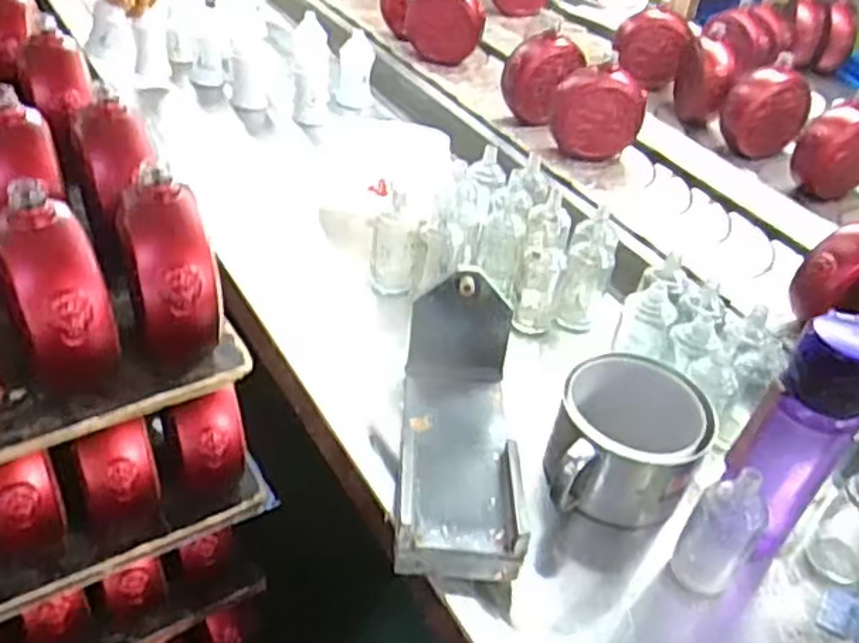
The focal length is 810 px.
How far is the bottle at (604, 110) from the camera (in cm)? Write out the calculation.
Endpoints: (599, 63), (599, 161)
Actual span ~ 15.0 cm
Apparent span = 161 - 63 = 98 px
Distance from the camera = focal length * actual span / apparent span = 810 * 15.0 / 98 = 124.0 cm
